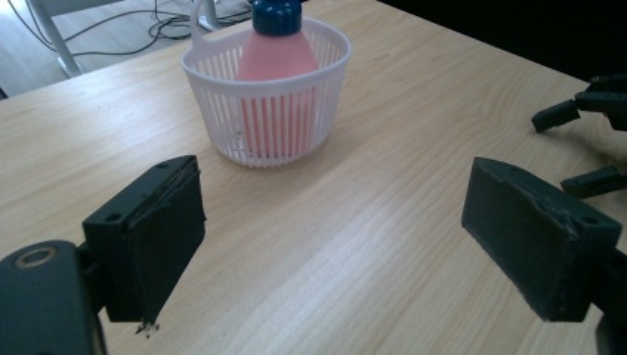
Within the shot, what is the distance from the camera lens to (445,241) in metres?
0.26

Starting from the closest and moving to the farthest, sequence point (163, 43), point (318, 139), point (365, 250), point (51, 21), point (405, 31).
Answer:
point (365, 250) < point (318, 139) < point (405, 31) < point (51, 21) < point (163, 43)

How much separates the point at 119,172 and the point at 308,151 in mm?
175

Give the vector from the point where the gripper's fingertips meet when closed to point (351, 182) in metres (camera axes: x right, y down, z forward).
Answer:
(0.025, 0.003, 0.186)

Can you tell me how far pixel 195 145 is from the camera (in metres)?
0.32

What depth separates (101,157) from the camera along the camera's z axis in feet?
1.00

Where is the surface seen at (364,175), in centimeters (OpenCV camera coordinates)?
(4.8, -0.2, 30.5)

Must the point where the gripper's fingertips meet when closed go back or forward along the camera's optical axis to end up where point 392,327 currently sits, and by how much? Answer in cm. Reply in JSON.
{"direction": "forward", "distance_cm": 10.3}

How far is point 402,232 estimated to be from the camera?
264mm

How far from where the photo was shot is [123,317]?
7.0 centimetres

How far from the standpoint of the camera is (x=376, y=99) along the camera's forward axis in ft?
1.27

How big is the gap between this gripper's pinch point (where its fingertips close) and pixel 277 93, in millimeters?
146

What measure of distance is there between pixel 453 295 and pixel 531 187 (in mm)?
180

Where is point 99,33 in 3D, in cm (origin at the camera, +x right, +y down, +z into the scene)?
(-119.7, -80.9, 178.2)

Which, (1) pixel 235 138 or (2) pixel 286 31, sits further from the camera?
(1) pixel 235 138

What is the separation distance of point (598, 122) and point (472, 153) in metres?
0.18

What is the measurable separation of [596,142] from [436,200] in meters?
0.22

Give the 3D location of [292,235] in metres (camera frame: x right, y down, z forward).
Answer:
(-0.017, 0.047, 0.258)

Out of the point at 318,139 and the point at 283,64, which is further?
the point at 318,139

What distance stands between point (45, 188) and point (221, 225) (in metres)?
0.16

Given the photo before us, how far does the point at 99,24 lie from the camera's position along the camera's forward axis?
1850 mm

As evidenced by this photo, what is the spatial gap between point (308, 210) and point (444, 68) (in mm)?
309

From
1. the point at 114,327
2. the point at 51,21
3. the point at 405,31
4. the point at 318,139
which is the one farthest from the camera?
the point at 51,21

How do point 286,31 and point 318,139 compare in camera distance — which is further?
point 318,139

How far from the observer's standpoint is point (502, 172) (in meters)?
0.09

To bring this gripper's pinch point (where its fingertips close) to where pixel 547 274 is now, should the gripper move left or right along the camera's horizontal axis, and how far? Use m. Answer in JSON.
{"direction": "right", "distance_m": 0.042}

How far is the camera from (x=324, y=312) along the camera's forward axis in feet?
0.72
